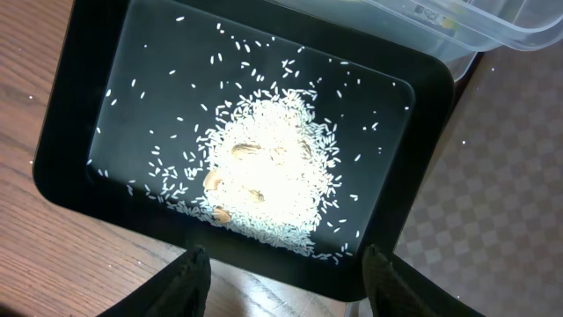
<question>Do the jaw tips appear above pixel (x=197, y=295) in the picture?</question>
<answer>yes</answer>
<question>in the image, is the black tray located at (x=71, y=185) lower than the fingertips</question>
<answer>no</answer>
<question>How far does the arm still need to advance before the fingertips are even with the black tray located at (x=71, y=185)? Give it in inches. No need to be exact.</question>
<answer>5 in</answer>
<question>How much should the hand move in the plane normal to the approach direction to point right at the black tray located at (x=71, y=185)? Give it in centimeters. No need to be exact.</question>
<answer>17 cm left, then 5 cm down</answer>
